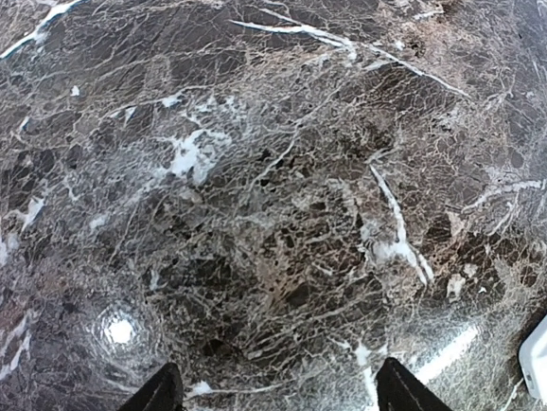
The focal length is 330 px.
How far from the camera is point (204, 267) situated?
0.145 metres

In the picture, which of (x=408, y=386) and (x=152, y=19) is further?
(x=152, y=19)

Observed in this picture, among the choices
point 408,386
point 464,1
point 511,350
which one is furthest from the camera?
point 464,1

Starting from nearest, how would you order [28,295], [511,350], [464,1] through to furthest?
[28,295] → [511,350] → [464,1]

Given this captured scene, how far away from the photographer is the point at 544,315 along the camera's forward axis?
0.164 meters

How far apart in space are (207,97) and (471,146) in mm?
167

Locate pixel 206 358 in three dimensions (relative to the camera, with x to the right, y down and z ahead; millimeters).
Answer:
(-31, 70, 136)

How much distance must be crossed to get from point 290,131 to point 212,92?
0.047 meters

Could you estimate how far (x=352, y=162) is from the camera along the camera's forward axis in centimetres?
16.7

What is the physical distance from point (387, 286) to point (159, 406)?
12.2 centimetres

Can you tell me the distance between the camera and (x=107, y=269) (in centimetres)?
13.8

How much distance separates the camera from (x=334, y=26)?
190 mm

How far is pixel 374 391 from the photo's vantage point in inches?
5.55

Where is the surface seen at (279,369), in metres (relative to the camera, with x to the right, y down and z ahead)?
(0.003, 0.077, 0.139)

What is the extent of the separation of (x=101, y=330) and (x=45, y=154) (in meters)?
0.098

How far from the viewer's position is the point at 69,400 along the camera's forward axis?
120mm

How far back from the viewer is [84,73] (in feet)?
0.523

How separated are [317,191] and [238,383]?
10.0 cm

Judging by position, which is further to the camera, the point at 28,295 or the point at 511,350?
the point at 511,350

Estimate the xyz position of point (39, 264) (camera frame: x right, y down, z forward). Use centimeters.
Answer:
(-11.9, 3.0, 13.3)

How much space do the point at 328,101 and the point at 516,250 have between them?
0.510ft

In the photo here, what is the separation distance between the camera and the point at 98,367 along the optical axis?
127 mm

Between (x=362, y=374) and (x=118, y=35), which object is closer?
(x=362, y=374)
